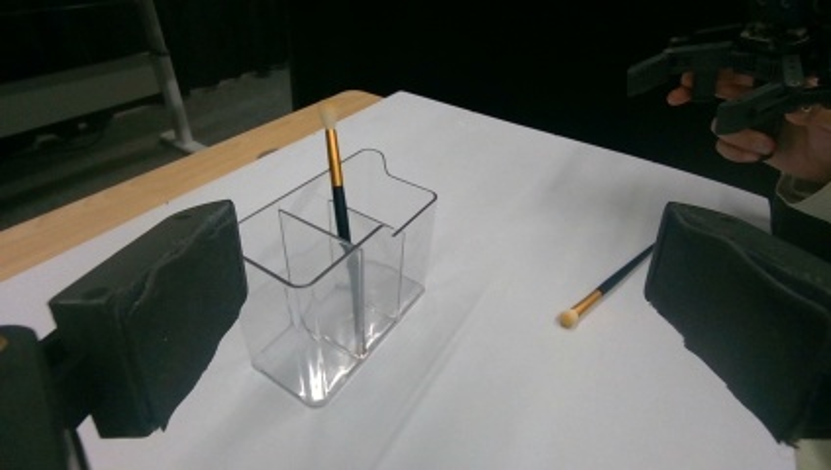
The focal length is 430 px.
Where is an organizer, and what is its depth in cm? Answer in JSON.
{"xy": [336, 288], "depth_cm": 20.8}
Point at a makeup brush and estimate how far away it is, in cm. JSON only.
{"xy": [569, 318], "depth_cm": 31.2}
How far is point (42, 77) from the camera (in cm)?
136.0
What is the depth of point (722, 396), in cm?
27.4
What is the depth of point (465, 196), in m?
0.447
